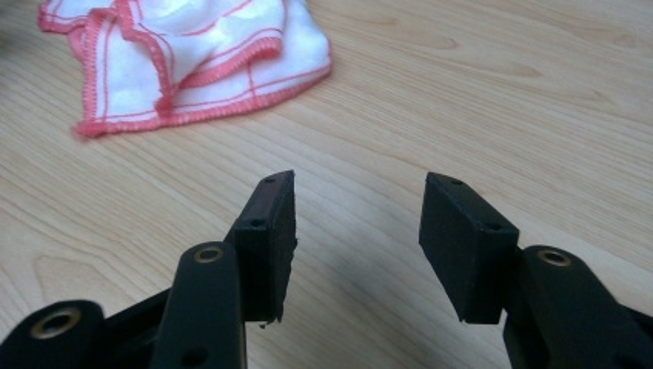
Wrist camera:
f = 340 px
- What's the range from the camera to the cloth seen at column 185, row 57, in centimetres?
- The cloth seen at column 185, row 57 sits about 17.0 cm away.
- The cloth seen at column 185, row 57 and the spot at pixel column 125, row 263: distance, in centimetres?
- Roughly 10.4 cm.
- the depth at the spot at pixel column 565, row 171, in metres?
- About 0.160 m from the camera.
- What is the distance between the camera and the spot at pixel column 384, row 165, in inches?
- 6.4 in or so.
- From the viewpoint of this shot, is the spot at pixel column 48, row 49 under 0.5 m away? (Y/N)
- Y
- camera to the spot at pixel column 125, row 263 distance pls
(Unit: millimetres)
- It's about 139 mm away.
